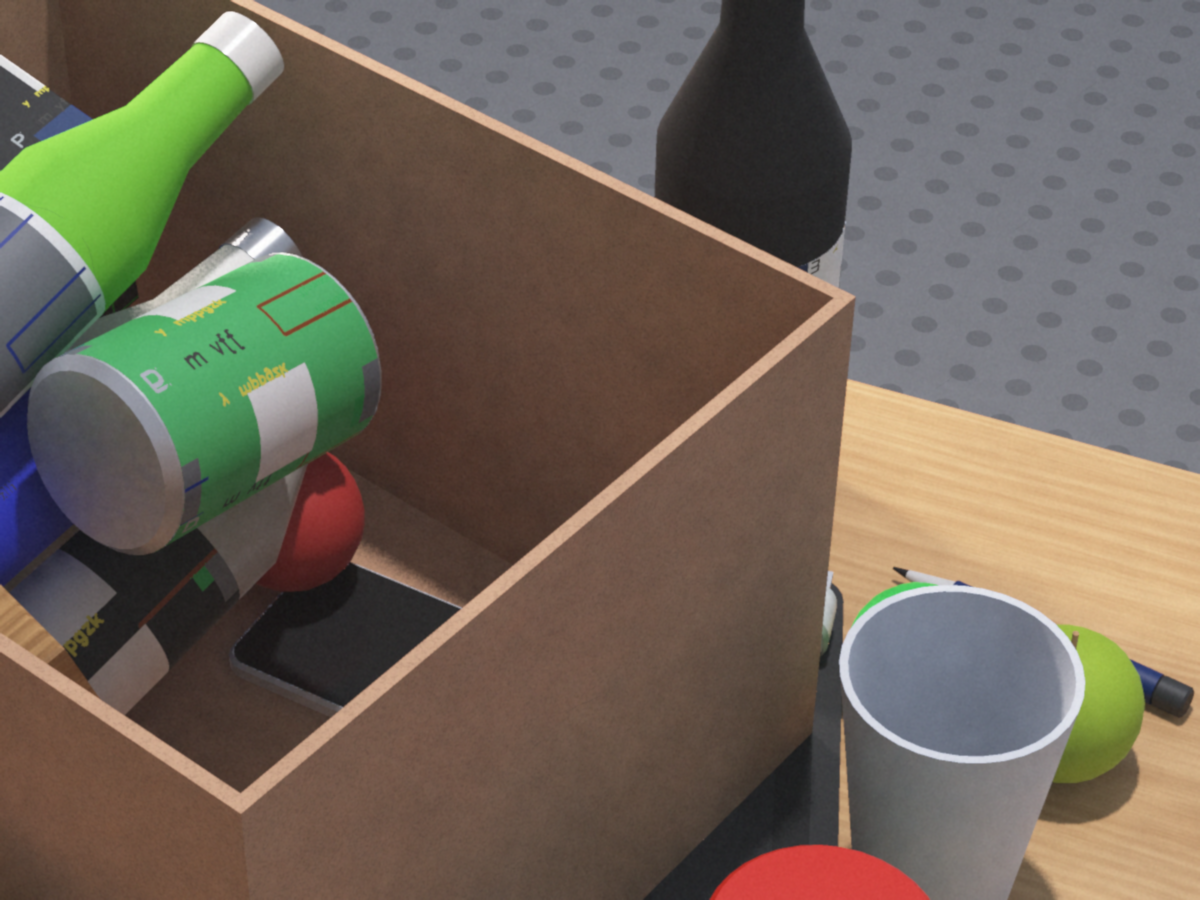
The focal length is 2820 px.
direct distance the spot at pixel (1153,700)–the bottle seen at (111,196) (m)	0.455
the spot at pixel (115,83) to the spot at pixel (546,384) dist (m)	0.236
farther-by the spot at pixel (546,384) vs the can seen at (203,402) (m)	0.144
